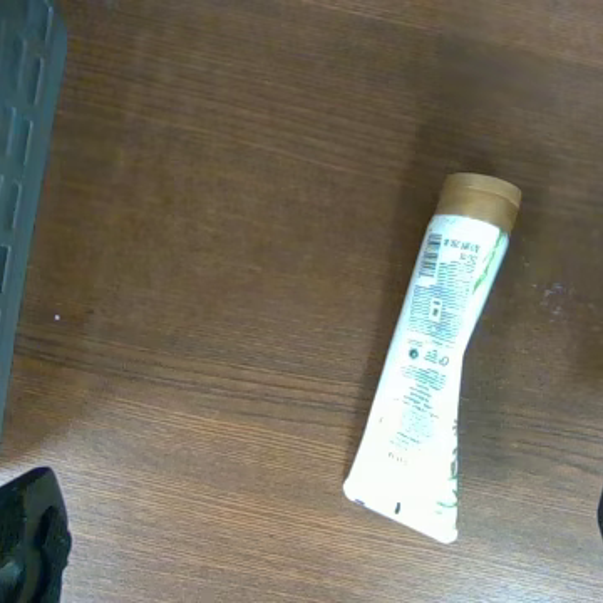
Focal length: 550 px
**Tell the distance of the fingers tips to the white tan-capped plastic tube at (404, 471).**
Approximately 24.2 centimeters

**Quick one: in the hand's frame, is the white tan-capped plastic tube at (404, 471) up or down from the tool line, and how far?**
Down by 16.1 centimeters

